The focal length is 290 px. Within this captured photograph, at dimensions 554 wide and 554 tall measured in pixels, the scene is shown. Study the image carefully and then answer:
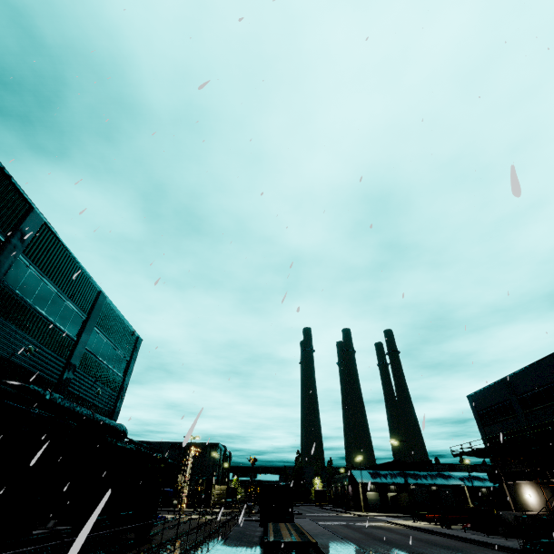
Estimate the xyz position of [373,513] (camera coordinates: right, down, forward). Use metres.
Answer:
(20.26, 49.61, 61.24)

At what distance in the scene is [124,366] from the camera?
26.5 metres

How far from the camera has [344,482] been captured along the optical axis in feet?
257

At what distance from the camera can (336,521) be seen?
43.2 metres

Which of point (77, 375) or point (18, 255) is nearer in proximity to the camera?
point (18, 255)

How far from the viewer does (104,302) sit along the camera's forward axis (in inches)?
898

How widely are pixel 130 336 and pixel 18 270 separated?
43.8 ft

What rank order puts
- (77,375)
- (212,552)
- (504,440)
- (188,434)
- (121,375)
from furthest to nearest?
(504,440) → (121,375) → (77,375) → (212,552) → (188,434)

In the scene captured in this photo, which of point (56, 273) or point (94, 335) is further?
point (94, 335)

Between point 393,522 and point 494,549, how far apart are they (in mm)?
23351

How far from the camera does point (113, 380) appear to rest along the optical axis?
24.4m

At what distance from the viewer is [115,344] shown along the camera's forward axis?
24.6 m

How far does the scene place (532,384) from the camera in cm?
3270

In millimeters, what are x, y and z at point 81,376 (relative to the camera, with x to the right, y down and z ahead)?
(-13699, 6980, 20190)

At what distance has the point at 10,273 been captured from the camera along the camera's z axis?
14652mm

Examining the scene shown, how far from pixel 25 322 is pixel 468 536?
40.0 meters

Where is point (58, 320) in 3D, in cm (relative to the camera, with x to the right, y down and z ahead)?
(-1370, 272, 1807)

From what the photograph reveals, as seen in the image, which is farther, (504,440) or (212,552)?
(504,440)

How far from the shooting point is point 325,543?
69.0 ft

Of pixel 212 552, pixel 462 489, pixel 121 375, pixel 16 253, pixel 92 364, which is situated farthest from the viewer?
pixel 462 489

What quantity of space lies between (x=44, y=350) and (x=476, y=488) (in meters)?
101

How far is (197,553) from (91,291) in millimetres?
17809

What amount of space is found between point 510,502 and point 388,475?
4040 centimetres
